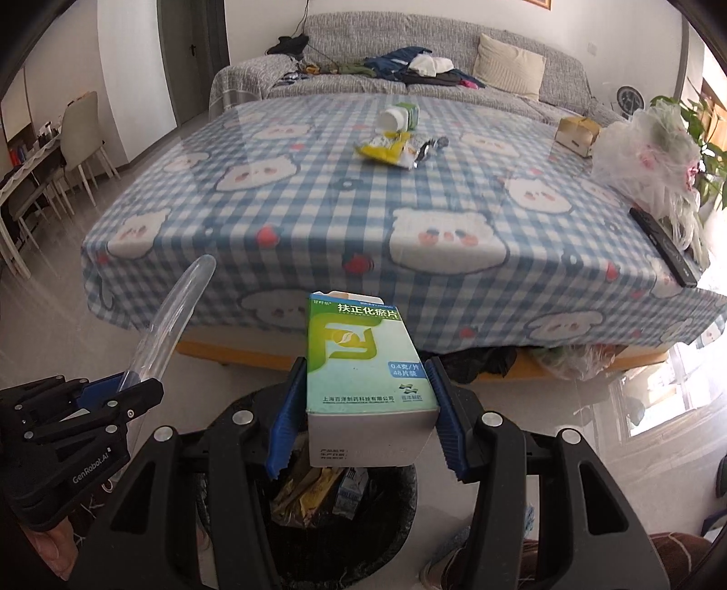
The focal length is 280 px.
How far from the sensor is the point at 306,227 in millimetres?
225

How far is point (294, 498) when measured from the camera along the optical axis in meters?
0.366

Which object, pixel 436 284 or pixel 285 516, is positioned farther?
pixel 285 516

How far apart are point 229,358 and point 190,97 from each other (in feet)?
11.655

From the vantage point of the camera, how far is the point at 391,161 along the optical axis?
0.926 ft

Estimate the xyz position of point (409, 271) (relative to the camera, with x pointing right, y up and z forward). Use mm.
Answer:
(32, 20, 233)

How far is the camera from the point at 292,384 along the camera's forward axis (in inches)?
3.67

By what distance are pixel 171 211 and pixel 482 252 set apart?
329 millimetres

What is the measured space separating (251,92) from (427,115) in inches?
38.27

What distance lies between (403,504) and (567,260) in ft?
1.023

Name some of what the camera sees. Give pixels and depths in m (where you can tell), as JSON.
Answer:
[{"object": "yellow wrapper", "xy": [391, 149], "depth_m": 0.286}, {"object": "clear case", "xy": [172, 318]}, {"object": "plastic bag", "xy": [645, 159]}, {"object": "grey sofa", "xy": [420, 31]}, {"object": "white bottle", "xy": [399, 116], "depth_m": 0.346}, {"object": "small carton", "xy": [577, 130], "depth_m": 0.404}]

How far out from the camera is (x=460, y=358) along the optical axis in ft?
1.426

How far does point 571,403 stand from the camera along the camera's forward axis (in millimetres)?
557

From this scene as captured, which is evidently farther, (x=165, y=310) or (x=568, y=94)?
(x=568, y=94)

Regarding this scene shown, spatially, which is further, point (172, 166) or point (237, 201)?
point (172, 166)

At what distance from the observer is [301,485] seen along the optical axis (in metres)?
0.381

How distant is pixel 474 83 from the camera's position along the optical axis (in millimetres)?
1054

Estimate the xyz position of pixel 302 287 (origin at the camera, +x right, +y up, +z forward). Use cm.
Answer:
(-6.5, 0.8, 26.3)
